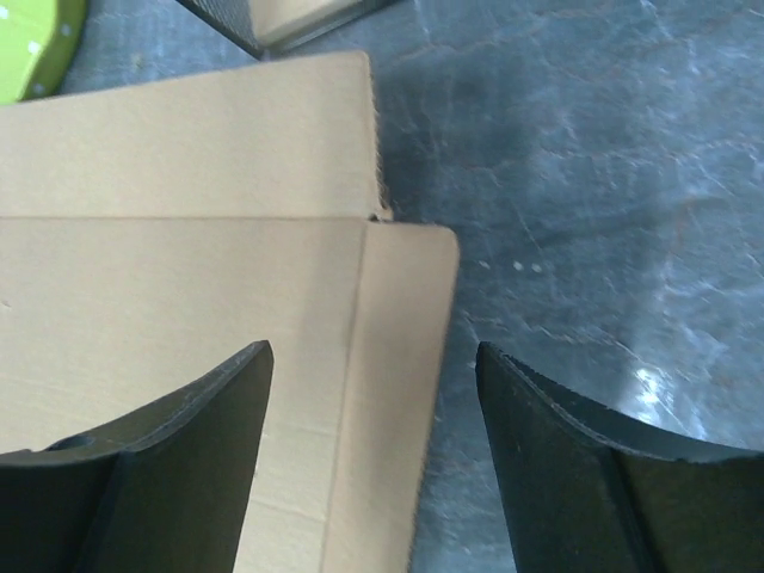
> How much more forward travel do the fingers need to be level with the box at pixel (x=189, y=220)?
It's 2.9 inches.
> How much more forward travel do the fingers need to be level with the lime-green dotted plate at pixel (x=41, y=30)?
It's 9.3 inches.
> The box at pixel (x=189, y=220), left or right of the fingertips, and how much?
3.2 inches left, roughly.
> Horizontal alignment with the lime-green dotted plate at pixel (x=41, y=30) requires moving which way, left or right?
That's left.
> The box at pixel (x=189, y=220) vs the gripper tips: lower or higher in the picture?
The box at pixel (x=189, y=220) is higher in the picture.
